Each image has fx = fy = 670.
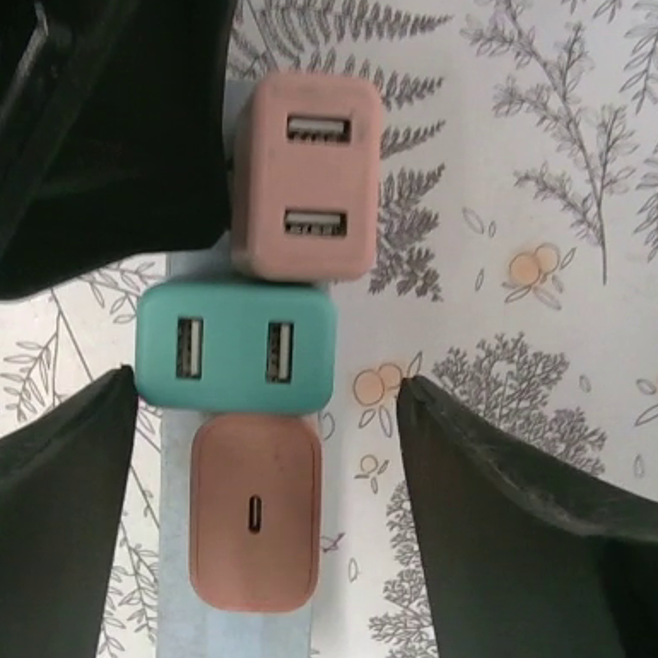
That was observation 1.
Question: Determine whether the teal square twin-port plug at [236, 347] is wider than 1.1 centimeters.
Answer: yes

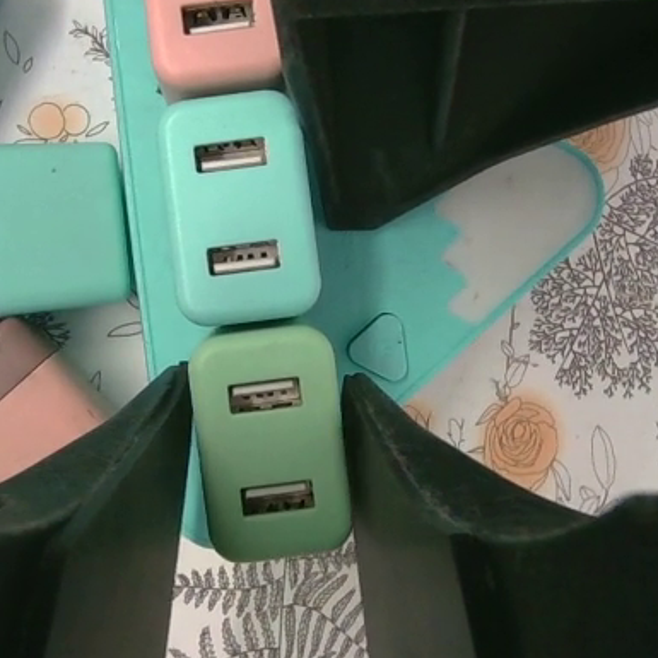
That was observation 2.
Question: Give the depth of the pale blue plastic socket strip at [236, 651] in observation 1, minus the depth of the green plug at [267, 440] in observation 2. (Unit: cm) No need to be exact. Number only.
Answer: 7

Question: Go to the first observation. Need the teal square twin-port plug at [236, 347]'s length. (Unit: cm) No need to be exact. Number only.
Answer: 4

